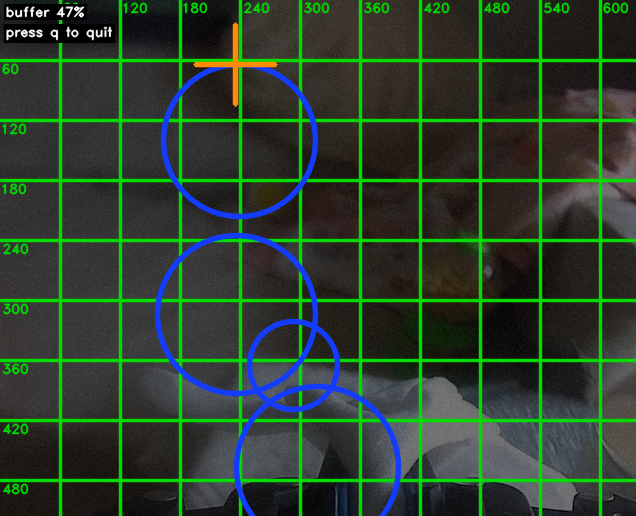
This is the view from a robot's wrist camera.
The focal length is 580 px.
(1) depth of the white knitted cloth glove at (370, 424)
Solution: roughly 12.1 cm
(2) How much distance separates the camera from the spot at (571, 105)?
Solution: roughly 64.3 cm
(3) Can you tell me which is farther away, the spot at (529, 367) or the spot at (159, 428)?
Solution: the spot at (529, 367)
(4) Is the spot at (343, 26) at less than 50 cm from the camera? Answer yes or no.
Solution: no
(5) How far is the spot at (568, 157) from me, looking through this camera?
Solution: roughly 58.3 cm
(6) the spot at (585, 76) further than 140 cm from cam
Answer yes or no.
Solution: no
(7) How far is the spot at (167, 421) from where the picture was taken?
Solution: roughly 45.5 cm
